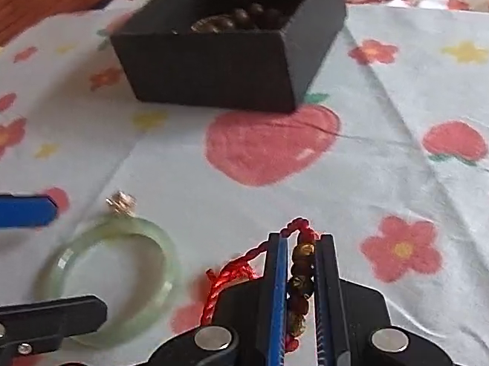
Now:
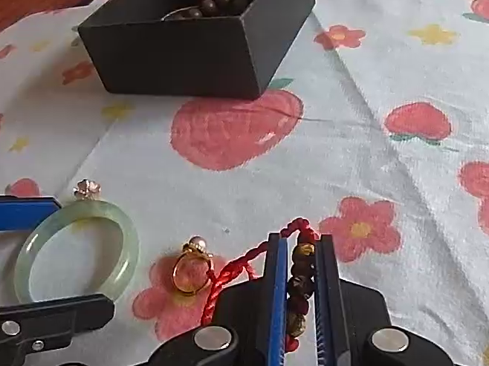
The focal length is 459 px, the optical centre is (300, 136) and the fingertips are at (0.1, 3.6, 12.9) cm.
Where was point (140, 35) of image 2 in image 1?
[173, 44]
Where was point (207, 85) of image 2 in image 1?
[243, 97]
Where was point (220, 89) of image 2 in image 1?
[256, 102]
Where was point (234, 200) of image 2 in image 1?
[274, 218]
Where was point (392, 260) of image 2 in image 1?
[434, 281]
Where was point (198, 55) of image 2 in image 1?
[233, 67]
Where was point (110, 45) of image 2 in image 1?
[143, 54]
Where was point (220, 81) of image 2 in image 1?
[256, 94]
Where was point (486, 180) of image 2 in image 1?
out of view
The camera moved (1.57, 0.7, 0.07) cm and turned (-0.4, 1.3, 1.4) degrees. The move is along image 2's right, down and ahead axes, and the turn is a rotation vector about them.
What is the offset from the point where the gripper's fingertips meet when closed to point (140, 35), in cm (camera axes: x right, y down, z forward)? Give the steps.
Match in image 1: (173, 44)
Lens distortion: too large to triangulate
Depth: about 26.7 cm
Right of the camera: about -9.9 cm
Down from the camera: about -6.3 cm
Offset = (right, down, depth) - fingertips = (-9.9, -6.3, 26.7) - (0.1, 3.6, 12.9) = (-10.0, -9.9, 13.8) cm
Between the fingers? no
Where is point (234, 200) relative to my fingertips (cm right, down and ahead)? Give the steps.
Match in image 1: (274, 218)
Lens distortion: small
Without the rotation = (274, 218) rotated by (0.4, -1.3, -1.4) degrees = (266, 216)
Parallax in x = 266 - 234 = 32 px
Pixels from centre = 266 - 300 = -34 px
Depth = (focal length * move right - pixels from centre * move ahead) / parallax = (459 * 1.57 - (-34) * 0.07) / 32 = (720.63 - (-2.38)) / 32 = 723.01 / 32 = 22.6 cm
Right of the camera = (x - centre x) * depth / focal length = (234 - 300) * 22.6 / 459 = -3.2 cm
Down from the camera = (y - centre y) * depth / focal length = (200 - 136) * 22.6 / 459 = 3.2 cm
Offset = (right, down, depth) - fingertips = (-3.2, 3.2, 22.6) - (0.1, 3.6, 12.9) = (-3.3, -0.4, 9.7) cm
Between the fingers? no
